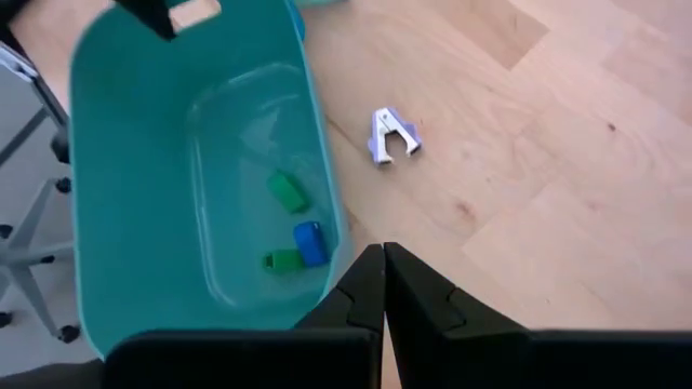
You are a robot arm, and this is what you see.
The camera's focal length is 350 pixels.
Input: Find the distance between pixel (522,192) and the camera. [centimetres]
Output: 28.7cm
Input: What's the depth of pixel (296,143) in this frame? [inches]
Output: 13.8in
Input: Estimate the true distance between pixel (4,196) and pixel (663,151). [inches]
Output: 88.1in
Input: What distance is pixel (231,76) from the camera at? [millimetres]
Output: 374mm
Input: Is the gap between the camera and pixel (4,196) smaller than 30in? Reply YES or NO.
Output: NO
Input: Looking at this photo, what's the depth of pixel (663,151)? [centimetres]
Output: 26.4cm
